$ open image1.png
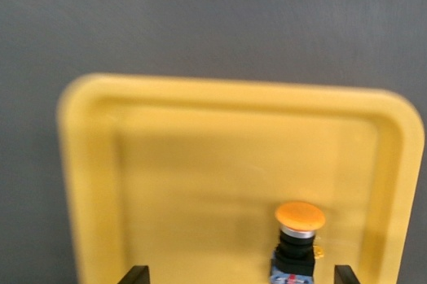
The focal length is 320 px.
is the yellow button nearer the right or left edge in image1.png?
right
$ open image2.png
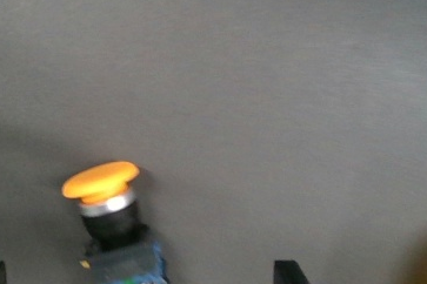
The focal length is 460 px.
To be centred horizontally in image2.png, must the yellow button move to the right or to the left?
right
